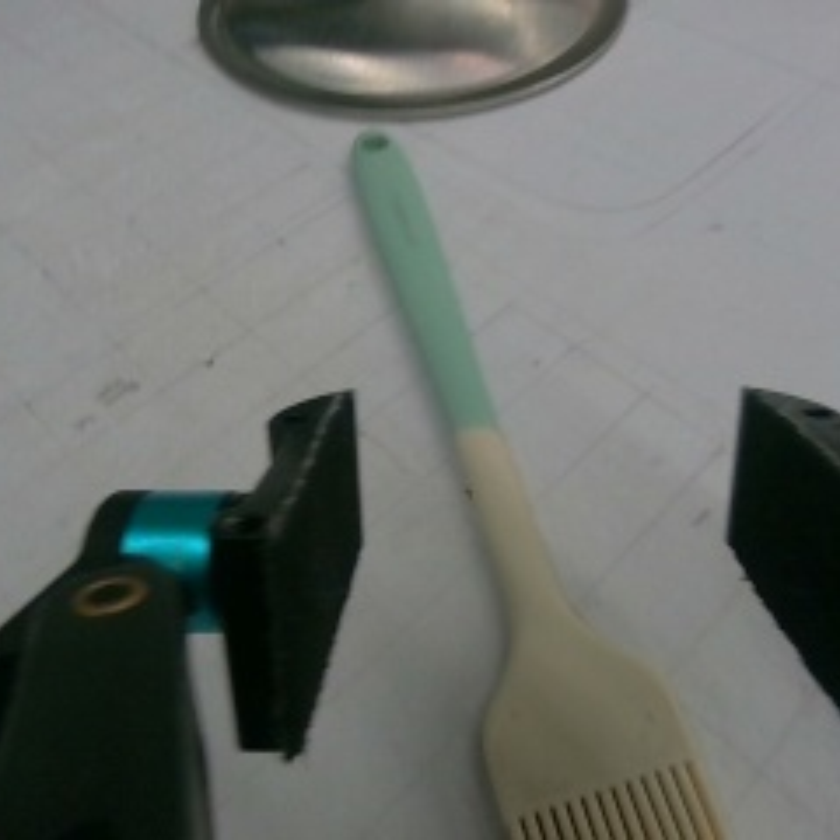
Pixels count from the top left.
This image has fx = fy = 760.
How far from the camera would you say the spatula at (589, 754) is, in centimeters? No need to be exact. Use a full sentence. The distance between the lens and the spatula at (589, 754) is 12 cm.
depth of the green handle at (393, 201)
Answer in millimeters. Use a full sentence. The distance between the lens and the green handle at (393, 201) is 199 mm.
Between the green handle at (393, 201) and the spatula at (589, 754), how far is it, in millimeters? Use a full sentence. The distance of the spatula at (589, 754) from the green handle at (393, 201) is about 140 mm.
